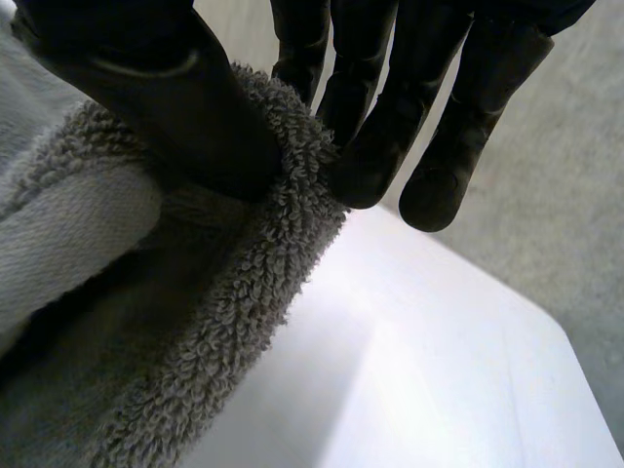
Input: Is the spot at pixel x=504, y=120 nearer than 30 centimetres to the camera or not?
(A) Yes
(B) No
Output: (B)
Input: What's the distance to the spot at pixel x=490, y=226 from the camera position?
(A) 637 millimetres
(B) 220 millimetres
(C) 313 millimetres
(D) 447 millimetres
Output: (A)
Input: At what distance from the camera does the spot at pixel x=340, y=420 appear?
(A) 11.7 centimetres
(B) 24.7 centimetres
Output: (B)
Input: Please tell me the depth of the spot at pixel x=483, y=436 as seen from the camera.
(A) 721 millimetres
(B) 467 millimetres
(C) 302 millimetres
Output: (C)
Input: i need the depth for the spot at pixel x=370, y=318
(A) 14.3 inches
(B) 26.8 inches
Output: (A)
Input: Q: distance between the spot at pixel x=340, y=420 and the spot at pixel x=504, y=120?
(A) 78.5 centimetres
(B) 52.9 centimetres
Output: (B)
